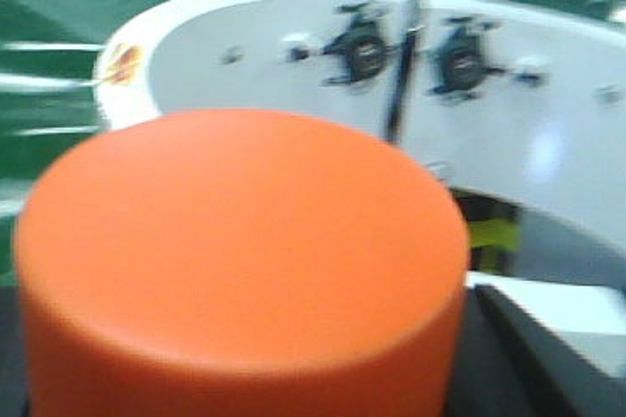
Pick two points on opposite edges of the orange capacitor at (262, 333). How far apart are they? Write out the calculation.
Real size ≈ 4.4 cm
Opposite edges: (26, 333), (455, 333)
Size in the image = 455 − 26 = 429 px
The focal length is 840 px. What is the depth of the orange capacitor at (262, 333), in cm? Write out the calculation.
Distance from the camera = focal length × real size / size in the image = 840 × 4.4 / 429 = 8.6 cm
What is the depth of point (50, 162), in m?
0.60
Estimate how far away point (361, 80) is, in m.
0.93
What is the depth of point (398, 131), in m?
0.99
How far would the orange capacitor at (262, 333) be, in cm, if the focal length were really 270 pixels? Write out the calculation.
Distance from the camera = focal length × real size / size in the image = 270 × 4.4 / 429 = 2.8 cm
